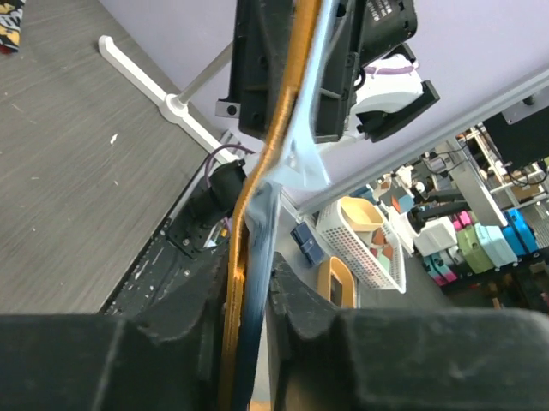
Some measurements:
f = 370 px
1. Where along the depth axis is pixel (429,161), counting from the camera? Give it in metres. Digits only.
1.106
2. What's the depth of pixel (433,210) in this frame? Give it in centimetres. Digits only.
149.4
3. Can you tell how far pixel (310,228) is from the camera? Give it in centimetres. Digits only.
102.9
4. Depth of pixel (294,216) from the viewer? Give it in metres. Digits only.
0.994
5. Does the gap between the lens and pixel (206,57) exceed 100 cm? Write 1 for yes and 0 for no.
0
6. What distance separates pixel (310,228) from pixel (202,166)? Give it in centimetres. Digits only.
38.0
